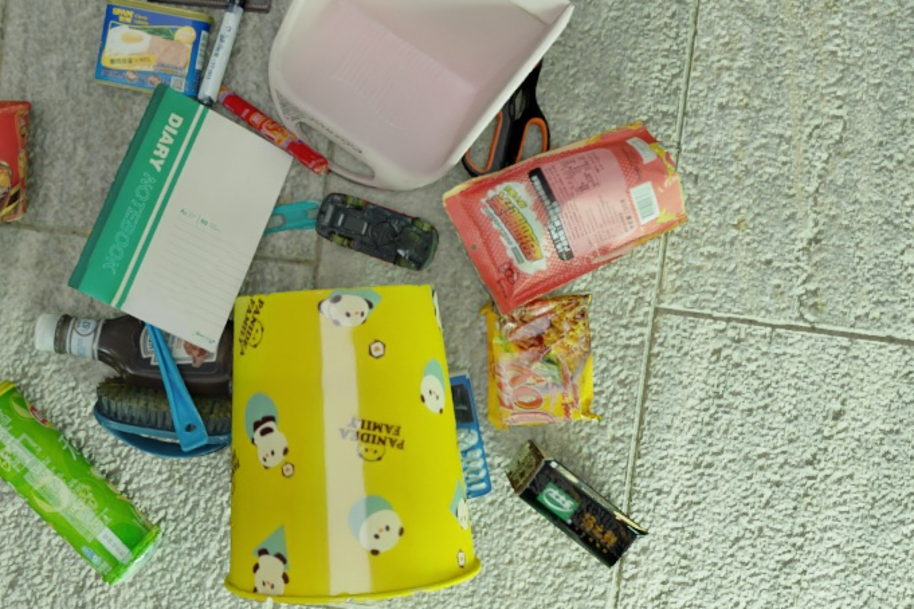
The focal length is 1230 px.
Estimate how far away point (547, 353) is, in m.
1.159
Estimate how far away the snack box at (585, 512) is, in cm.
114.1
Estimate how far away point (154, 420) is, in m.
1.157
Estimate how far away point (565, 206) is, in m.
1.107
